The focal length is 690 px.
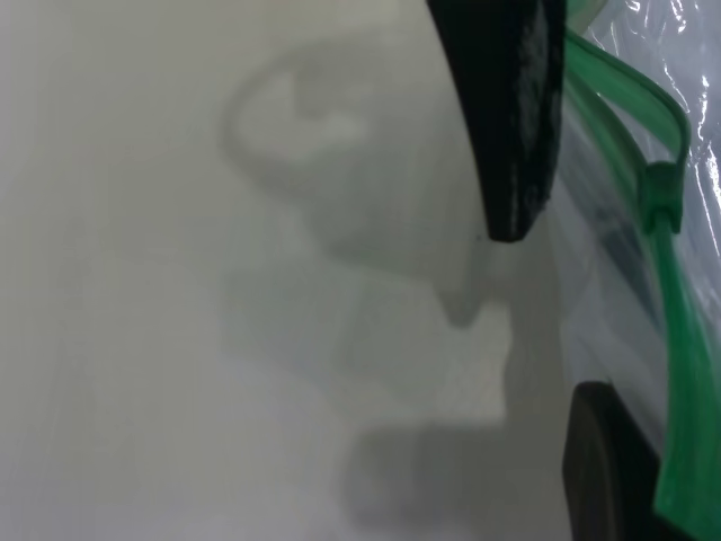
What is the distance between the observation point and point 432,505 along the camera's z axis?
196mm

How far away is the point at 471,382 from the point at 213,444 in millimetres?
80

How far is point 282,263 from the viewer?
0.222 metres

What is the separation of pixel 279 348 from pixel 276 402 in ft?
0.055

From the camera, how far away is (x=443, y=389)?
20.5 centimetres

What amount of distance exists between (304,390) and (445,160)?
87mm

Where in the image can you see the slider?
(661, 198)

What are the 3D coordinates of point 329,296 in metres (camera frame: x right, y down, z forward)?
(-0.012, 0.006, 0.218)

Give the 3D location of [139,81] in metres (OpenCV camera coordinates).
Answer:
(-0.080, -0.069, 0.243)

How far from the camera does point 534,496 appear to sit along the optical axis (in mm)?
194

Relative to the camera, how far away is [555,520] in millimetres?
193

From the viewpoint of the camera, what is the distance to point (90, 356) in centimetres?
22.0

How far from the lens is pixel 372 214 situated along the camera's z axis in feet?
0.738

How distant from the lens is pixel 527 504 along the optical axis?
19.3 centimetres

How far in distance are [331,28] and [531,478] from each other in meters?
0.162
